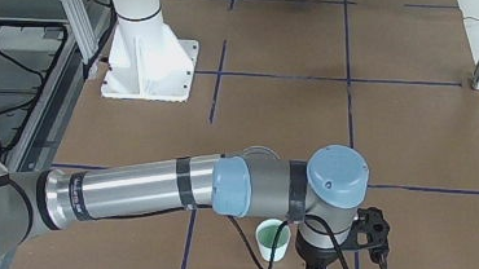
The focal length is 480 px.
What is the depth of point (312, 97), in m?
1.419
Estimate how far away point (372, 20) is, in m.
1.643
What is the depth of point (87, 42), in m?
1.393
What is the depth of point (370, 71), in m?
1.487
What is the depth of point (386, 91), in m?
1.439
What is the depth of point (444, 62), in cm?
151.0
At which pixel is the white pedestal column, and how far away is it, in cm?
(145, 58), 136.9 cm
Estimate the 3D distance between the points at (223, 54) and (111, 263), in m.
0.763
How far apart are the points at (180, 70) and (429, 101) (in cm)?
75.0
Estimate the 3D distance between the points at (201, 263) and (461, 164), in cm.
73.2
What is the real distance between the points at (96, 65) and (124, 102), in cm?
17.1
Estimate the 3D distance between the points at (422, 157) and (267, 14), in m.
0.759
